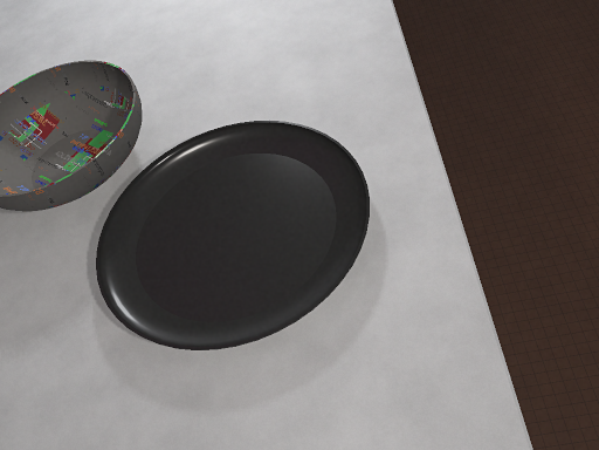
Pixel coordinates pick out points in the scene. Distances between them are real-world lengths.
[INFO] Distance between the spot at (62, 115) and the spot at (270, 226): 0.269 meters
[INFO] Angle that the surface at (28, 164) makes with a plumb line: 65 deg
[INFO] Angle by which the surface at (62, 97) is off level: 51 deg
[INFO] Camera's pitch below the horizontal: 50 deg
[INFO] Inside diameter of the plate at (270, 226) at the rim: 0.207 meters
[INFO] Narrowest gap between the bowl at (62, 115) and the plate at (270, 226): 0.016 meters
